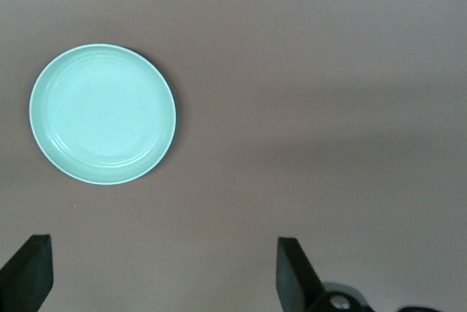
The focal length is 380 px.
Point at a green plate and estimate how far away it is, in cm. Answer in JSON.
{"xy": [103, 114], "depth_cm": 53.7}
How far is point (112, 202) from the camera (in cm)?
57.7
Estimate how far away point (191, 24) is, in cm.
51.5
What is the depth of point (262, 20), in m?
0.515
